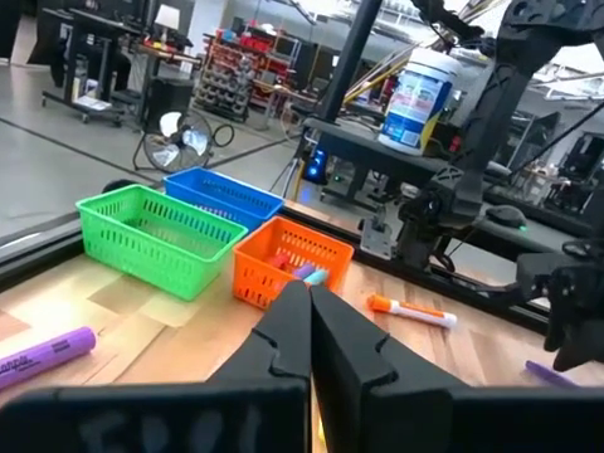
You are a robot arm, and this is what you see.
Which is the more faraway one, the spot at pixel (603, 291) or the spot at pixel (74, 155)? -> the spot at pixel (74, 155)
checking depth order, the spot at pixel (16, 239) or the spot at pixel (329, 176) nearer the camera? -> the spot at pixel (16, 239)
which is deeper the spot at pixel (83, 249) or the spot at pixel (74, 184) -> the spot at pixel (74, 184)
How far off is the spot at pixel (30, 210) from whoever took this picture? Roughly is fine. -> 2.0 metres
